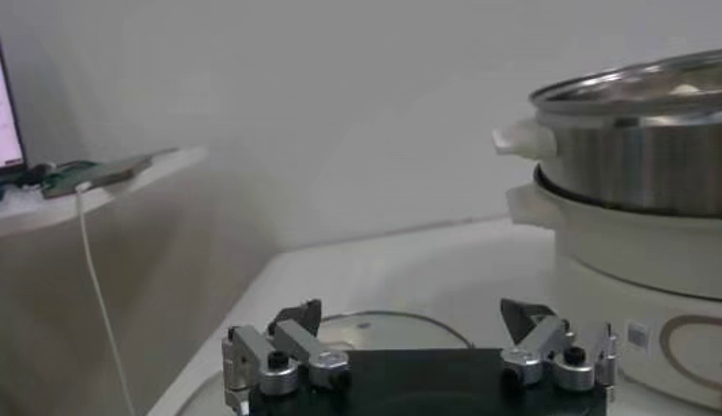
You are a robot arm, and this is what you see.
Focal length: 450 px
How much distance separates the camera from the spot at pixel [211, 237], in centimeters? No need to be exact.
83 cm
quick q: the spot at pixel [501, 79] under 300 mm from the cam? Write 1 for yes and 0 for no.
0
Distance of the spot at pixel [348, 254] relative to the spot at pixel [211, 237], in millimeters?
271 mm
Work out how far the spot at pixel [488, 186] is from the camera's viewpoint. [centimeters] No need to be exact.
72 cm
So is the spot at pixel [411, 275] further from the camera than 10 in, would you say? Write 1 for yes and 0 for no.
1
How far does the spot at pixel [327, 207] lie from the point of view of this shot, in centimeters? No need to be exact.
78 cm
